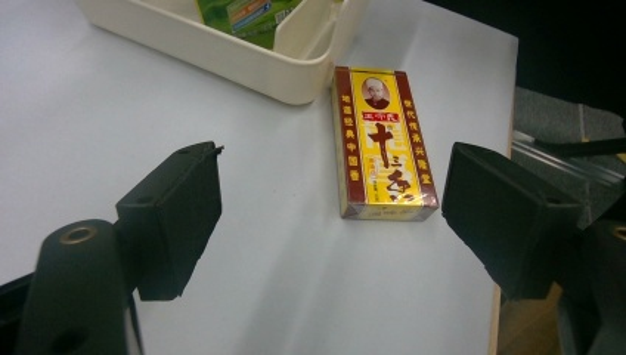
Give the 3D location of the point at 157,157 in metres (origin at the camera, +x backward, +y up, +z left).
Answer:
(-0.217, 0.014, 0.106)

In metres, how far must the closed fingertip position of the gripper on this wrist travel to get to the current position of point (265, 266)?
0.105

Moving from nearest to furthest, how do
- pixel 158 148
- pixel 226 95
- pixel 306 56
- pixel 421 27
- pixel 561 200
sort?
pixel 561 200 < pixel 158 148 < pixel 226 95 < pixel 306 56 < pixel 421 27

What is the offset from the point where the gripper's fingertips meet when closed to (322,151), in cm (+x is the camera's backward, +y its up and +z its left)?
(-13.1, 1.5, -0.2)

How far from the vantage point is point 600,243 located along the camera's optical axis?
6.5 cm

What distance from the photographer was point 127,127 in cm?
22.5

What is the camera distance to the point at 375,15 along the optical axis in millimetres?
338

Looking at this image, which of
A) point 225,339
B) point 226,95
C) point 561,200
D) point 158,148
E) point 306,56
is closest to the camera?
point 561,200

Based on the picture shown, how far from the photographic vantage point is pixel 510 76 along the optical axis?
0.319 m

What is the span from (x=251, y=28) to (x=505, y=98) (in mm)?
239

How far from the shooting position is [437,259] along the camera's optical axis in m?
0.207

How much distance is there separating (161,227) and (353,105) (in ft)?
0.609

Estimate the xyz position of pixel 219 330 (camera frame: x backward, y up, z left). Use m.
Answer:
(-0.168, -0.080, 0.049)

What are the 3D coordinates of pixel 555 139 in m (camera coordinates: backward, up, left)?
(-1.266, 0.152, -0.967)

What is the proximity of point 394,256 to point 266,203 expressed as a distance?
0.293 ft

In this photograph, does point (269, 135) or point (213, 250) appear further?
point (269, 135)

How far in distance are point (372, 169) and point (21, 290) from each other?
0.578 ft

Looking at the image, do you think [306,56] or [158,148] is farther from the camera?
[306,56]

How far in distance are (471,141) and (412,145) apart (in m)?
0.077

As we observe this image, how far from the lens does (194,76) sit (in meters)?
0.259

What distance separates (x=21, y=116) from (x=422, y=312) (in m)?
0.293

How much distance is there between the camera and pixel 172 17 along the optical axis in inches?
8.42

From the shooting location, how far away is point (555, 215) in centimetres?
7.1

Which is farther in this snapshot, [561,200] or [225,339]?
[225,339]

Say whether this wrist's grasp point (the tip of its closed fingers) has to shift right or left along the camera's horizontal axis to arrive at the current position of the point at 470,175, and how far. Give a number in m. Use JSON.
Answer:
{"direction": "right", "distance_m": 0.042}

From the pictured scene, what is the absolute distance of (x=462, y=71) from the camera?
1.021 ft

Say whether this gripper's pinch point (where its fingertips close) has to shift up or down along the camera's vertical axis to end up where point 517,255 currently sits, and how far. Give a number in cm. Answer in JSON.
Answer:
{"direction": "down", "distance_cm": 2.4}
